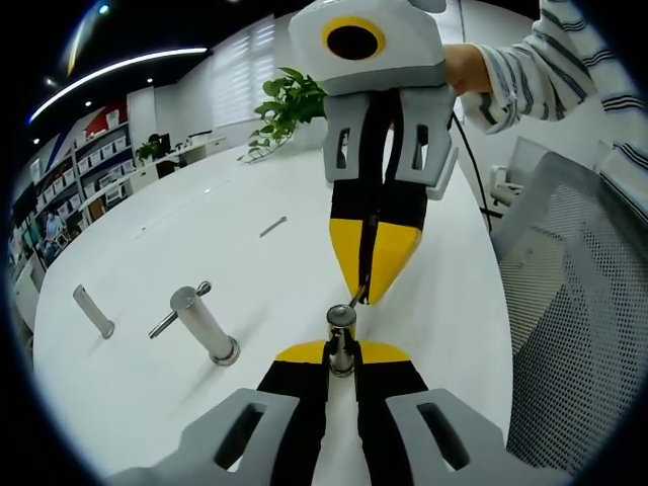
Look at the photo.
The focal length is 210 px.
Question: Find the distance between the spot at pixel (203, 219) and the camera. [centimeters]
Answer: approximately 31.6 cm

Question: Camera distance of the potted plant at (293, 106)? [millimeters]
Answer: approximately 623 mm

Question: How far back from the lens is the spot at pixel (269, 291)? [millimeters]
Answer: approximately 189 mm

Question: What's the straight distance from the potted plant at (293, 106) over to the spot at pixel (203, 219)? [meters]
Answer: approximately 0.544 m

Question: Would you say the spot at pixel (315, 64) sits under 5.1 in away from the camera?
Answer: yes

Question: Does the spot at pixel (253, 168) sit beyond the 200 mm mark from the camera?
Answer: yes

